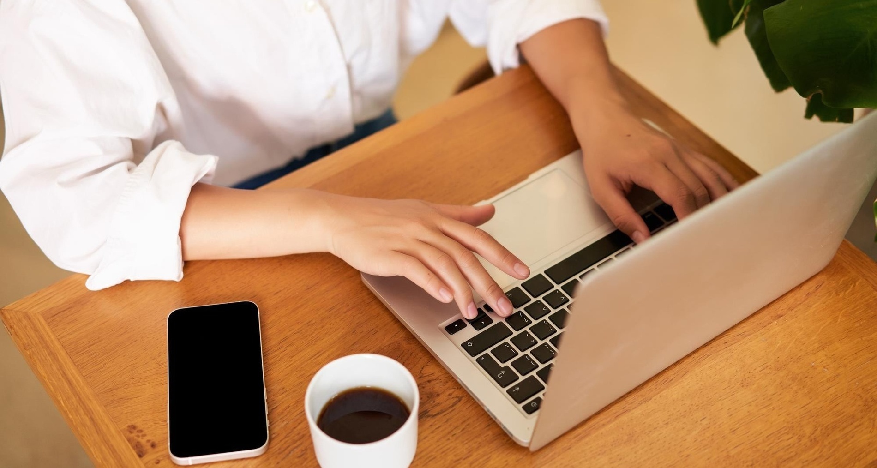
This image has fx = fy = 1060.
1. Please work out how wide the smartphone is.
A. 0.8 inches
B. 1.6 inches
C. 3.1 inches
C.
